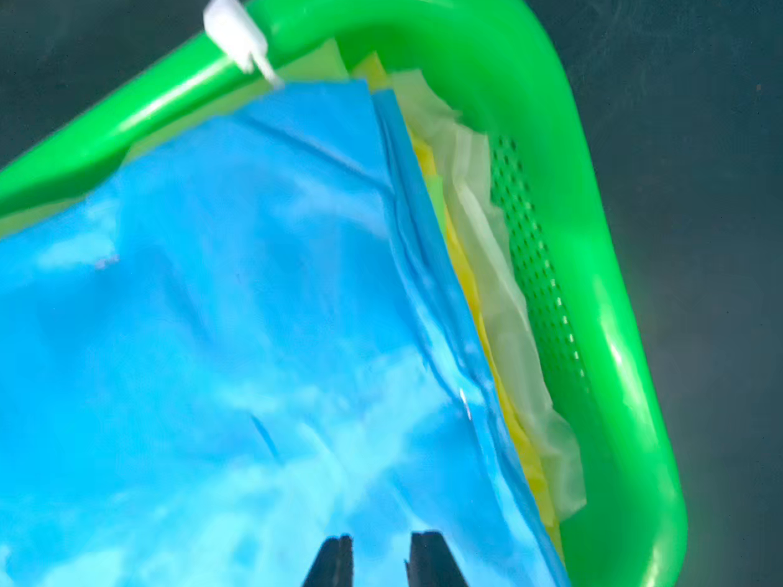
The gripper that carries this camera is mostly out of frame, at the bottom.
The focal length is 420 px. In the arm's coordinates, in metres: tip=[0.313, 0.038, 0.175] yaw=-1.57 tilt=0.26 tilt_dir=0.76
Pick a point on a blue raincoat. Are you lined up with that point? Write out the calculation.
Blue raincoat: at (196, 363)
Spot straight below the gripper: (412, 460)
Offset right in the picture ~ -0.075 m
Offset up in the picture ~ 0.028 m
Picture right, in the arm's axes = (cos(yaw), sin(yaw)) = (cos(-1.57), sin(-1.57)) = (0.001, -1.000)
Picture up, in the arm's axes = (-sin(yaw), cos(yaw)) = (1.000, 0.001)
Move = offset right * picture right + offset up * picture up = -0.075 * (0.001, -1.000) + 0.028 * (1.000, 0.001) = (0.028, 0.075) m
New position = tip + move = (0.313, 0.038) + (0.028, 0.075) = (0.341, 0.113) m
Distance to move = sqrt(0.028**2 + 0.075**2) = 0.080 m
Lined up (within 0.02 m)? 0.080 >= 0.02, so no
